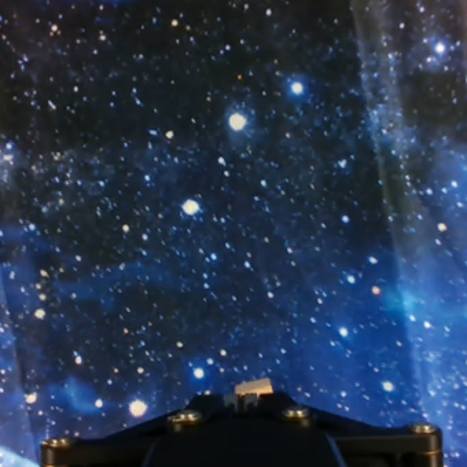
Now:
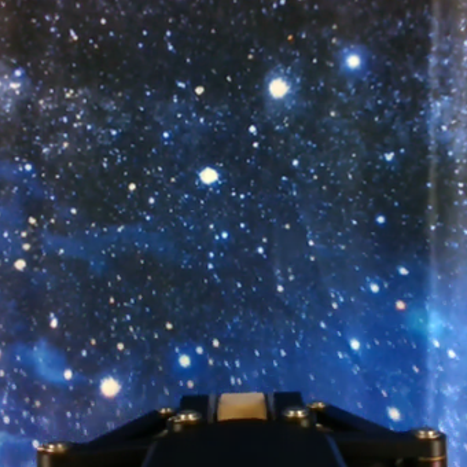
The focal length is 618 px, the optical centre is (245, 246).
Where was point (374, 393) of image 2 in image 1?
[367, 371]
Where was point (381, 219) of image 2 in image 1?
[345, 218]
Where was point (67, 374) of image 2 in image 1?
[98, 403]
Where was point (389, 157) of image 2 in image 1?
[342, 164]
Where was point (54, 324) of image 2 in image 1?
[78, 361]
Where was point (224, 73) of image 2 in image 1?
[188, 116]
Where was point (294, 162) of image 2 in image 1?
[262, 183]
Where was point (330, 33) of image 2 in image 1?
[273, 67]
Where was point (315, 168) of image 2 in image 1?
[281, 184]
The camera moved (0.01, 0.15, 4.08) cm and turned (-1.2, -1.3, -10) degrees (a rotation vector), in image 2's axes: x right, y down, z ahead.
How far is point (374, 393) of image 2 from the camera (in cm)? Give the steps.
Match in image 1: (367, 371)
Lens distortion: small
Without the rotation = (367, 371) rotated by (1.2, 1.3, 10) degrees = (359, 379)
Disparity in x = 359 - 374 = -15 px
Pixels from centre = 359 - 245 = 114 px
Depth = (focal length * move right - pixels from centre * move ahead) / disparity = (618 * 0.01 - 114 * 4.08) / (-15) = (6.18 - 465.12) / (-15) = -458.94 / (-15) = 30.6 cm
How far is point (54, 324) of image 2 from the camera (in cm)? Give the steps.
Match in image 1: (78, 361)
Lens distortion: small
Without the rotation = (78, 361) rotated by (1.2, 1.3, 10) degrees = (77, 318)
Disparity in x = 77 - 54 = 23 px
Pixels from centre = 77 - 245 = -168 px
Depth = (focal length * move right - pixels from centre * move ahead) / disparity = (618 * 0.01 - (-168) * 4.08) / 23 = (6.18 - (-685.44)) / 23 = 691.62 / 23 = 30.1 cm
